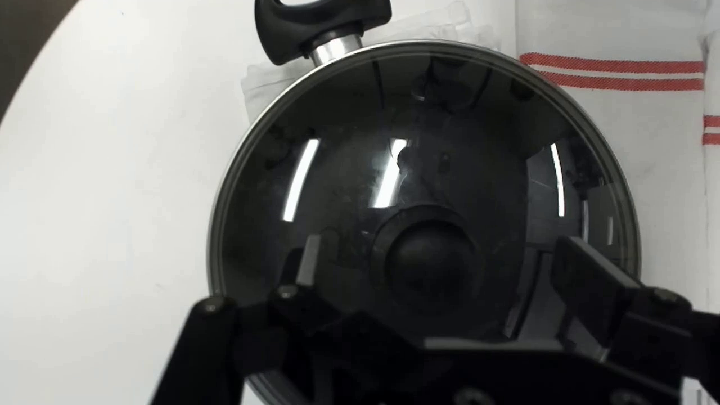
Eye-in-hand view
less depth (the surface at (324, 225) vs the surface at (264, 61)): The surface at (324, 225)
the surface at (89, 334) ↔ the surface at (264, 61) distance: 28cm
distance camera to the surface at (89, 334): 36cm
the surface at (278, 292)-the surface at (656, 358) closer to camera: The surface at (656, 358)
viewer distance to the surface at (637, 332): 9cm
